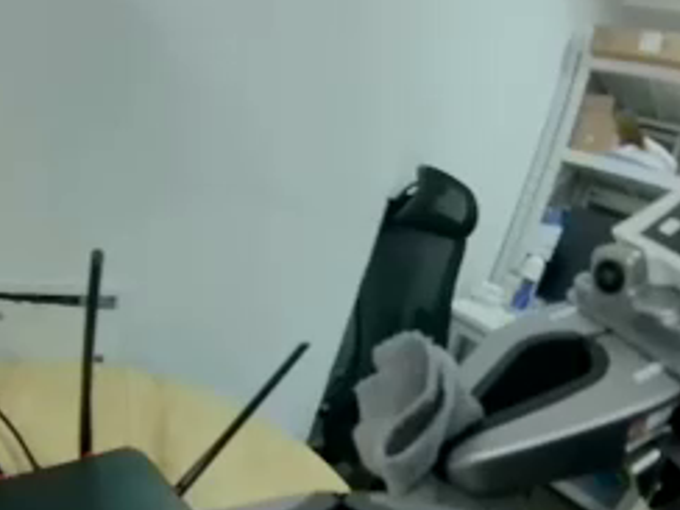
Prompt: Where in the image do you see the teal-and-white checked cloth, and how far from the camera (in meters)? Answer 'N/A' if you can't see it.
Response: N/A

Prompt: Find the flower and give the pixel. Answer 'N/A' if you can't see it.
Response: N/A

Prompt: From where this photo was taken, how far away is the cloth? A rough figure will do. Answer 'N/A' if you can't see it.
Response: About 0.14 meters

